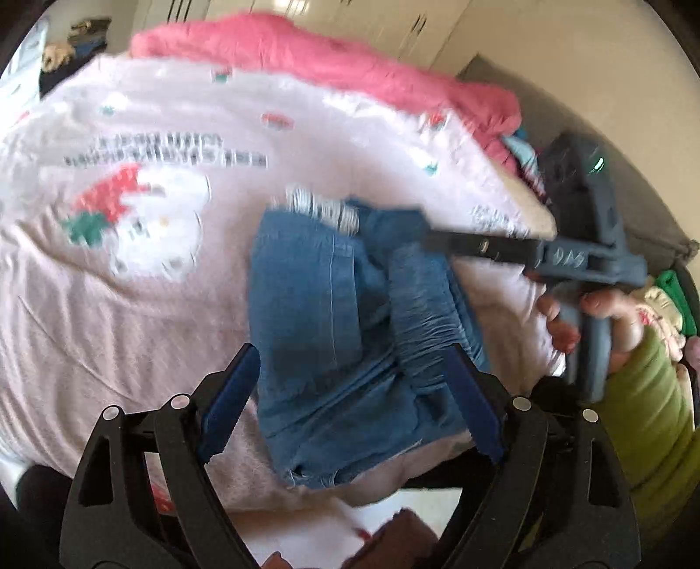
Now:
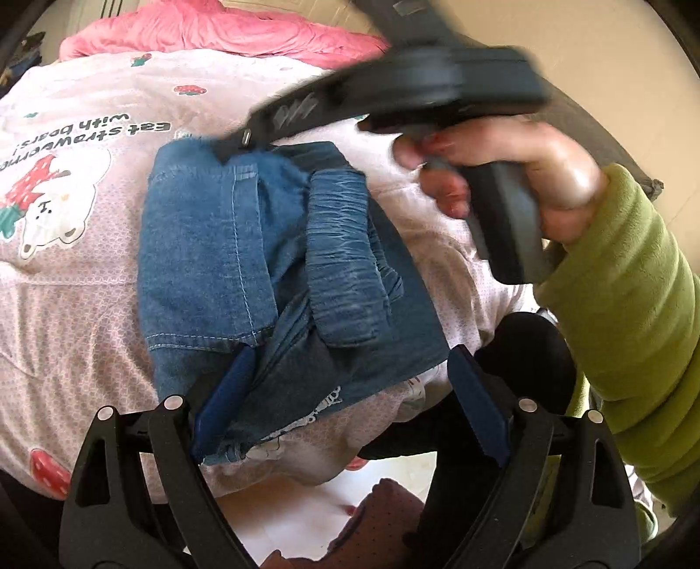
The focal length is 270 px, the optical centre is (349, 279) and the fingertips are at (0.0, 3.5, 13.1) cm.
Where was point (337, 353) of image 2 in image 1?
[419, 399]
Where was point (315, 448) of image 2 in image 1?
[383, 477]
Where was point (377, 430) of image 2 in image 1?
[429, 466]
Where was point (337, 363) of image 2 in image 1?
[419, 408]
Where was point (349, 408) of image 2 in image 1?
[418, 448]
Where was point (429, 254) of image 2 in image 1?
[491, 323]
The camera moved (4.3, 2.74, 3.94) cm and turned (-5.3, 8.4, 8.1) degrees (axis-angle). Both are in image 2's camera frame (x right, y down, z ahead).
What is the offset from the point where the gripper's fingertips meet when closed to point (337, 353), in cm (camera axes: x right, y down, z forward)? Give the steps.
Match in image 1: (419, 399)
Lens distortion: too large to triangulate
Estimated depth ≈ 12.3 cm
Right of the camera = (x - centre x) × depth / focal length = (337 - 349) × 12.3 / 270 = -0.5 cm
Down from the camera = (y - centre y) × depth / focal length = (353 - 279) × 12.3 / 270 = 3.4 cm
Offset = (right, down, depth) - fingertips = (-0.5, 3.4, 12.3) - (0.0, 3.5, 13.1) = (-0.5, -0.1, -0.8) cm
Between the fingers? yes
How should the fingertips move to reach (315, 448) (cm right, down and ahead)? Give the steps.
Match in image 1: (383, 477)
Lens distortion: too large to triangulate
Estimated depth ≈ 13.8 cm
Right of the camera ≈ -2.1 cm
Down from the camera ≈ 10.1 cm
Offset = (right, down, depth) - fingertips = (-2.1, 10.1, 13.8) - (0.0, 3.5, 13.1) = (-2.1, 6.6, 0.7) cm
Between the fingers? no
